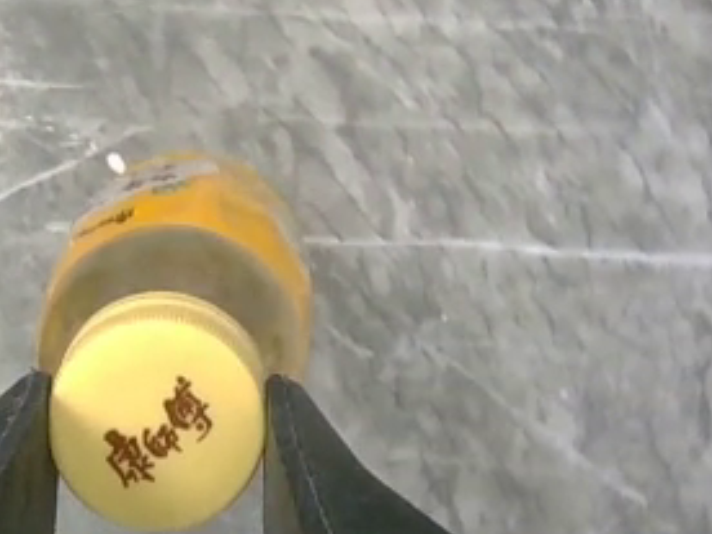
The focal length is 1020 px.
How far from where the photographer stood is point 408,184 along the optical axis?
350 millimetres

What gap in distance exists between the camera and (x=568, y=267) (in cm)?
35.6

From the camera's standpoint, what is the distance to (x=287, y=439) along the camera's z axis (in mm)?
119

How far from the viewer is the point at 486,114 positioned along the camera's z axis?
351 mm

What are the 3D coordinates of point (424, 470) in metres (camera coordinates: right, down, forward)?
(0.023, 0.070, 0.357)

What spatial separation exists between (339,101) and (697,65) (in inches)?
4.65

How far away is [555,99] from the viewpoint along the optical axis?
352 mm

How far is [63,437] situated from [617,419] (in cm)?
26.4

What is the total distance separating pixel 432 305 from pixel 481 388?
0.03 meters

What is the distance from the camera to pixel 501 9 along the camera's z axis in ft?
1.15

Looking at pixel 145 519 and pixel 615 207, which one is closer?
pixel 145 519

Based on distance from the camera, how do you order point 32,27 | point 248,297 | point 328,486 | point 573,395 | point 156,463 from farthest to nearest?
1. point 573,395
2. point 32,27
3. point 248,297
4. point 156,463
5. point 328,486

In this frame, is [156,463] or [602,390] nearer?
[156,463]

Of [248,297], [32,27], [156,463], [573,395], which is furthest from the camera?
[573,395]

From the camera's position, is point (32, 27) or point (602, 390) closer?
point (32, 27)

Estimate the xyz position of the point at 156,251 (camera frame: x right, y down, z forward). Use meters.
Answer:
(-0.033, -0.003, 0.164)

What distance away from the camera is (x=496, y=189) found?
1.157ft

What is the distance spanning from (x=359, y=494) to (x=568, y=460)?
0.27 metres

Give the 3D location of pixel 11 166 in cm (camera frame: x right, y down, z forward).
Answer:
(-11.9, -3.5, 33.9)

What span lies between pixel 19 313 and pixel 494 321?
164 millimetres

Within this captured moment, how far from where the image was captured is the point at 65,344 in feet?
0.51

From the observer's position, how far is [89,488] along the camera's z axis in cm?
13.1

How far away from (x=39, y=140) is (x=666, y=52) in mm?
212
